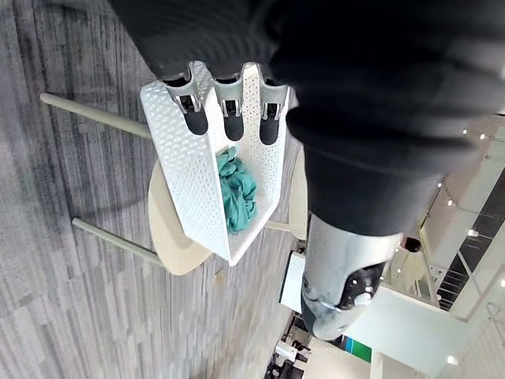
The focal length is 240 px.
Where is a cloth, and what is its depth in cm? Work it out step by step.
Position in the image: (237, 181)
Endpoints: (232, 147), (244, 228)
Size in pixels = √((244 − 232)² + (228 − 147)²) = 82 px
Real size ≈ 19.5 cm
Depth = focal length × real size ÷ size in pixels = 240 × 19.5 ÷ 82 = 57.1 cm
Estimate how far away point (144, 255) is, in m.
0.613
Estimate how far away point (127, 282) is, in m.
0.932
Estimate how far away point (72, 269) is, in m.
0.752
